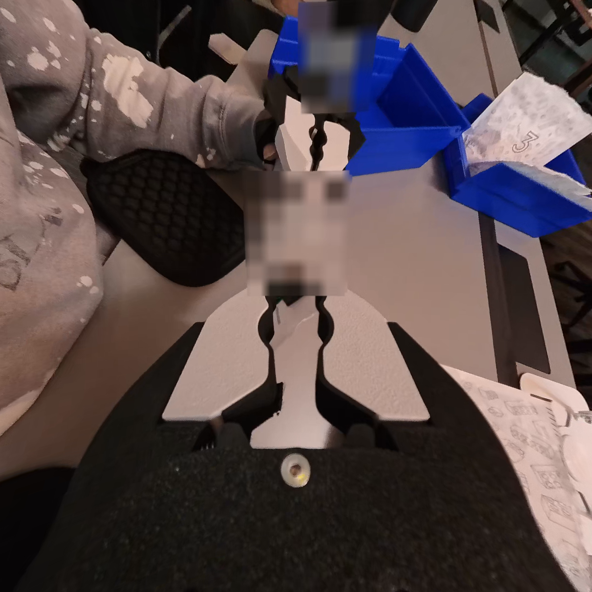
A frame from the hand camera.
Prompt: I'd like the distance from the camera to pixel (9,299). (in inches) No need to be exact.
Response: It's 7 in away.

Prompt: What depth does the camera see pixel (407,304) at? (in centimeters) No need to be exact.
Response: Roughly 38 cm.

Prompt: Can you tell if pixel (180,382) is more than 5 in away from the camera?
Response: No

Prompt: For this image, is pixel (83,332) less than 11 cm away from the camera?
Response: No

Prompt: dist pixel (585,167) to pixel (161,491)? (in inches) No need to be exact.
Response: Straight line: 205 in.

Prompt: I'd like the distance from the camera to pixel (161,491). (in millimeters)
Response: Maybe 47 mm.

